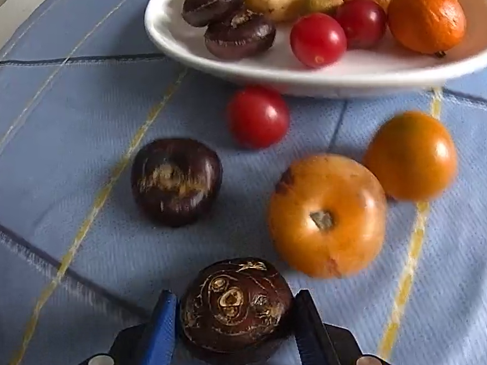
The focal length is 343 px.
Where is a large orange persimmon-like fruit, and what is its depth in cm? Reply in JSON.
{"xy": [326, 216], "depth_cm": 11.0}
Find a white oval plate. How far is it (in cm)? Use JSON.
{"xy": [346, 80], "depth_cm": 12.8}
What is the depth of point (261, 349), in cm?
11.1
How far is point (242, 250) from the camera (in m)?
0.146
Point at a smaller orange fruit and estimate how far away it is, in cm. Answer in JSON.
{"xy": [411, 156], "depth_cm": 11.3}
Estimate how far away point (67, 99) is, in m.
0.241
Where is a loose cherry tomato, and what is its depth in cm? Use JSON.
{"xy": [257, 117], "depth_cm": 14.9}
